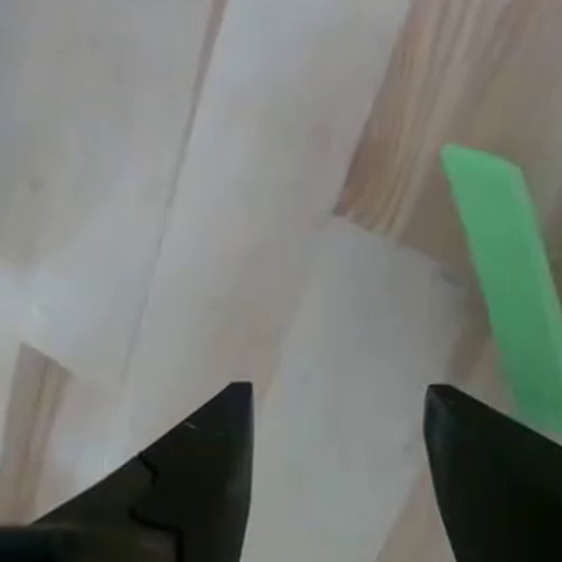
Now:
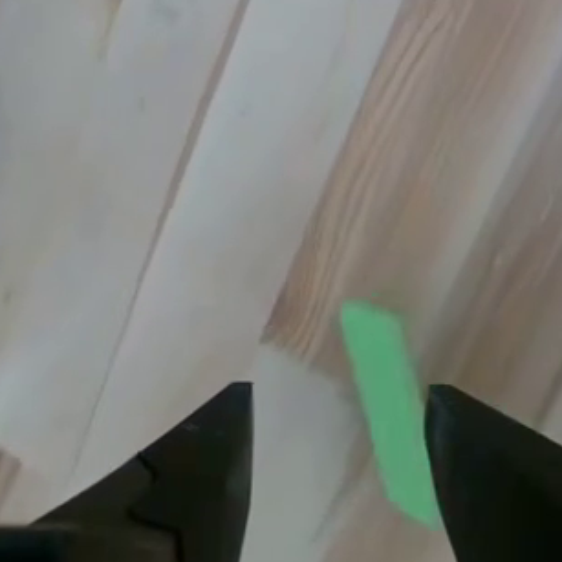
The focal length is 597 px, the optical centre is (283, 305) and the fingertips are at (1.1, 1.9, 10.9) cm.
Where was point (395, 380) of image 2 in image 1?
[520, 244]
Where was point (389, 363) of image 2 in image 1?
[509, 224]
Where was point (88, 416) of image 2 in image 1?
[136, 316]
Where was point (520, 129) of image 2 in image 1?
out of view
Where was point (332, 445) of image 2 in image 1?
[430, 338]
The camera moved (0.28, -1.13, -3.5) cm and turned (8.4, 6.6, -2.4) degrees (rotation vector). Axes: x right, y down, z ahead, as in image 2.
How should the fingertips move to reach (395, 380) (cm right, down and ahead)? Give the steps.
In image 1: (520, 244)
Lens distortion: small
Corrected for the turn = (520, 244) rotated by (-8.4, -6.6, 2.4) degrees = (443, 341)
Disparity in x = 443 - 395 = 48 px
Pixels from centre = 443 - 283 = 160 px
Depth = (focal length * move right - pixels from centre * move ahead) / disparity = (597 * 0.28 - 160 * (-3.5)) / 48 = (167.16 - (-560)) / 48 = 727.16 / 48 = 15.1 cm
Right of the camera = (x - centre x) * depth / focal length = (395 - 283) * 15.1 / 597 = 2.8 cm
Down from the camera = (y - centre y) * depth / focal length = (380 - 305) * 15.1 / 597 = 1.9 cm
Offset = (right, down, depth) - fingertips = (2.8, 1.9, 15.1) - (1.1, 1.9, 10.9) = (1.7, 0.0, 4.2) cm
If I closed now, would that point be between the fingertips? no
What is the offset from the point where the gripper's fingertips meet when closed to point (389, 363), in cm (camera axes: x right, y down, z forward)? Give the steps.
In image 1: (509, 224)
Lens distortion: small
Corrected for the turn = (509, 224) rotated by (-8.4, -6.6, 2.4) degrees = (433, 321)
Disparity in x = 433 - 389 = 44 px
Pixels from centre = 433 - 283 = 150 px
Depth = (focal length * move right - pixels from centre * move ahead) / disparity = (597 * 0.28 - 150 * (-3.5)) / 44 = (167.16 - (-525)) / 44 = 692.16 / 44 = 15.7 cm
Right of the camera = (x - centre x) * depth / focal length = (389 - 283) * 15.7 / 597 = 2.8 cm
Down from the camera = (y - centre y) * depth / focal length = (363 - 305) * 15.7 / 597 = 1.5 cm
Offset = (right, down, depth) - fingertips = (2.8, 1.5, 15.7) - (1.1, 1.9, 10.9) = (1.7, -0.4, 4.8) cm
If I closed now, would that point be between the fingertips? no
